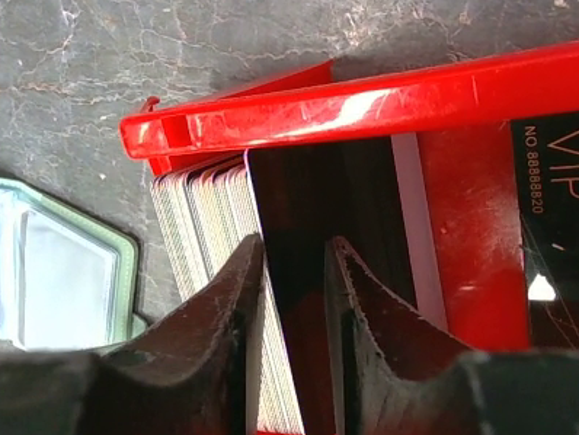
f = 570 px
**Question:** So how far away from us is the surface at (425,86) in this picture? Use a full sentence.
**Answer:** From the lens, the surface at (425,86) is about 0.095 m away.

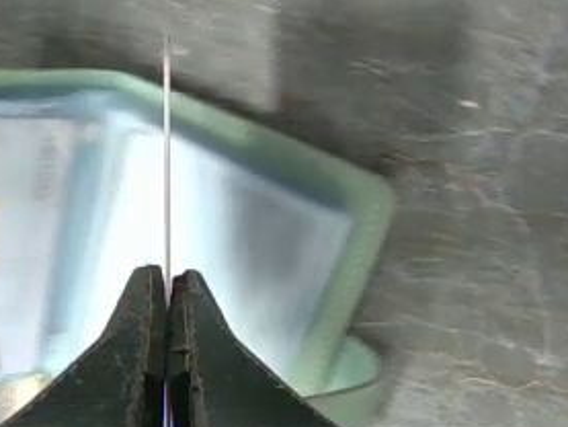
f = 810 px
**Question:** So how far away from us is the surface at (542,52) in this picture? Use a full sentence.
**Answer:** From the lens, the surface at (542,52) is about 0.163 m away.

